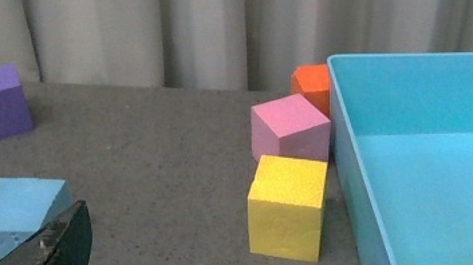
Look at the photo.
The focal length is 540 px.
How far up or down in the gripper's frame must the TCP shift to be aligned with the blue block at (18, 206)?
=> down: 9 inches
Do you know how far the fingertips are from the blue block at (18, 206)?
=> ~15 inches
